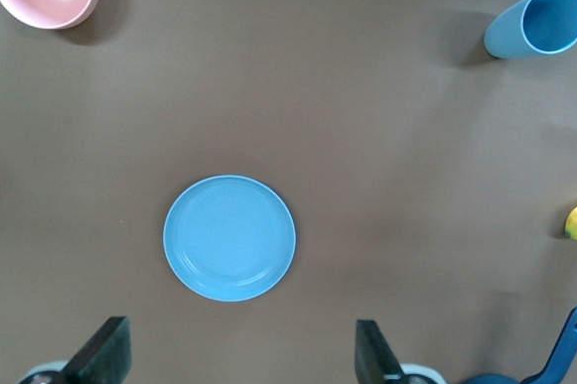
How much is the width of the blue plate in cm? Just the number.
20.3
